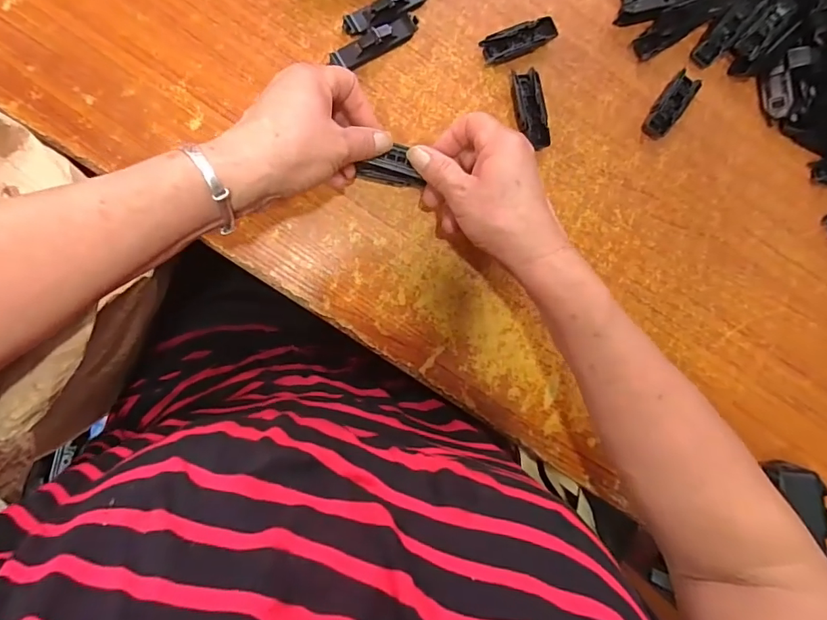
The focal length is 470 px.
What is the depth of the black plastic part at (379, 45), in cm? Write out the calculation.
Edges: (330, 64), (417, 18)
Real size ~ 7.9 cm
Size in the image = sqrt((417 - 330)**2 + (64 - 18)**2) = 98 px
Depth = focal length * real size / size in the image = 470 * 7.9 / 98 = 37.9 cm
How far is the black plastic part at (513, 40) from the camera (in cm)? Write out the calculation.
Edges: (482, 55), (556, 26)
Real size ~ 6.7 cm
Size in the image = sqrt((556 - 482)**2 + (55 - 26)**2) = 79 px
Depth = focal length * real size / size in the image = 470 * 6.7 / 79 = 39.9 cm
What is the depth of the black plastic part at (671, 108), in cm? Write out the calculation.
Edges: (691, 77), (647, 137)
Real size ~ 6.5 cm
Size in the image = sqrt((691 - 647)**2 + (137 - 77)**2) = 74 px
Depth = focal length * real size / size in the image = 470 * 6.5 / 74 = 41.3 cm
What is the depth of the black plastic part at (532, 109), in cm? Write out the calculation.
Edges: (521, 73), (539, 151)
Real size ~ 6.7 cm
Size in the image = sqrt((539 - 521)**2 + (151 - 73)**2) = 80 px
Depth = focal length * real size / size in the image = 470 * 6.7 / 80 = 39.4 cm
